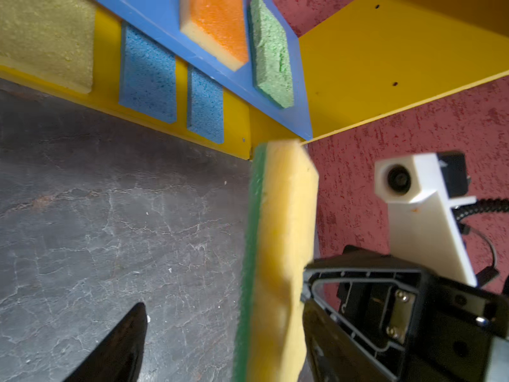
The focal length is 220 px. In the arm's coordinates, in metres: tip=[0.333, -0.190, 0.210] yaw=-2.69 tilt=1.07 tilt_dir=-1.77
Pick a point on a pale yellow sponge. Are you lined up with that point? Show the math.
Pale yellow sponge: at (44, 31)
Going straight down, the gripper lands at: (82, 283)
Error right in the image ≈ -0.081 m
Error up in the image ≈ 0.220 m
Image right, in the arm's axes = (cos(yaw), sin(yaw)) = (cos(-2.69), sin(-2.69)) = (-0.900, -0.436)
Image up, in the arm's axes = (-sin(yaw), cos(yaw)) = (0.436, -0.900)
Move = error right × image right + error up × image up = -0.081 × (-0.900, -0.436) + 0.220 × (0.436, -0.900) = (0.169, -0.163) m
New position = tip + move = (0.333, -0.190) + (0.169, -0.163) = (0.502, -0.353) m
Distance to move = √(0.169² + (-0.163)²) = 0.235 m
Lined up (within 0.02 m)? 0.235 ≥ 0.02, so no
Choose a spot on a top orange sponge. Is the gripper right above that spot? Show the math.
Top orange sponge: at (211, 19)
Going straight down, the gripper lands at: (82, 283)
Error right in the image ≈ 0.014 m
Error up in the image ≈ 0.205 m
Image right, in the arm's axes = (cos(yaw), sin(yaw)) = (cos(-2.69), sin(-2.69)) = (-0.900, -0.436)
Image up, in the arm's axes = (-sin(yaw), cos(yaw)) = (0.436, -0.900)
Move = error right × image right + error up × image up = 0.014 × (-0.900, -0.436) + 0.205 × (0.436, -0.900) = (0.077, -0.191) m
New position = tip + move = (0.333, -0.190) + (0.077, -0.191) = (0.410, -0.381) m
Distance to move = √(0.077² + (-0.191)²) = 0.206 m
Lined up (within 0.02 m)? 0.206 ≥ 0.02, so no
